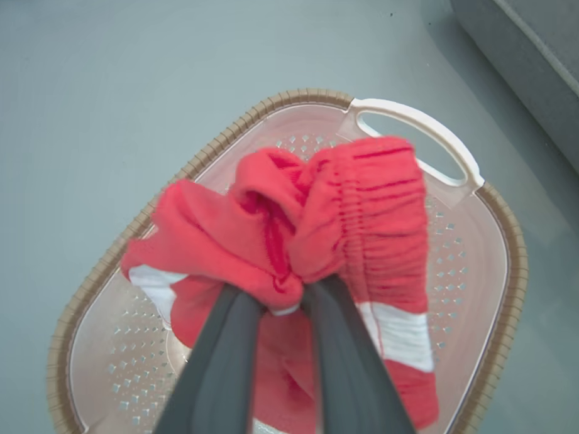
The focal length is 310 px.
Prompt: Kindly provide the distance between the point at (503, 113) and the clothing at (326, 223).
a. 97.8 centimeters
b. 344.3 centimeters
c. 183.5 centimeters
d. 52.1 centimeters
Response: d.

Prompt: Between the clothing at (326, 223) and the basket at (513, 275), how much farther out is the latter?
a. 5.1 centimeters
b. 9.0 centimeters
c. 27.2 centimeters
d. 15.6 centimeters
Response: d.

Prompt: Depth to the point at (96, 100), please.
a. 78.8 centimeters
b. 21.7 centimeters
c. 41.4 centimeters
d. 11.4 centimeters
Response: c.

Prompt: Next, the distance between the point at (556, 254) and the basket at (513, 275).
a. 91.4 centimeters
b. 47.0 centimeters
c. 24.2 centimeters
Response: c.

Prompt: Looking at this photo, would you say the point at (556, 254) is nearer to the camera than the point at (353, 372)?
a. No
b. Yes
Response: a.

Prompt: Find the distance between the point at (558, 56) and the point at (353, 372).
a. 44.2 centimeters
b. 29.4 centimeters
c. 19.5 centimeters
d. 12.9 centimeters
Response: a.

Prompt: Say the depth of the point at (558, 56).
a. 33.1 centimeters
b. 66.0 centimeters
c. 131.4 centimeters
Response: a.

